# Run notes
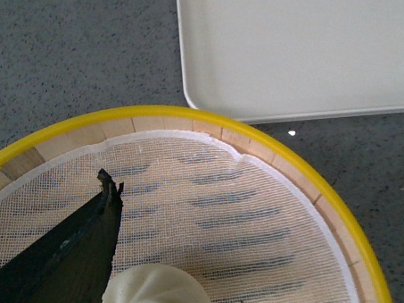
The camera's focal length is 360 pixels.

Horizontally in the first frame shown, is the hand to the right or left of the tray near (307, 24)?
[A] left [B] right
A
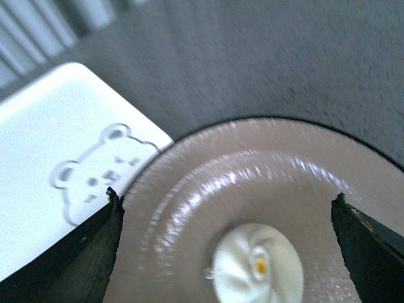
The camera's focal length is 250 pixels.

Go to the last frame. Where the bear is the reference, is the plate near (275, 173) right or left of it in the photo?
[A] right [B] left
A
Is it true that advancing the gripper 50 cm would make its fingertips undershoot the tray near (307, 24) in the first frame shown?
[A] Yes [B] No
B
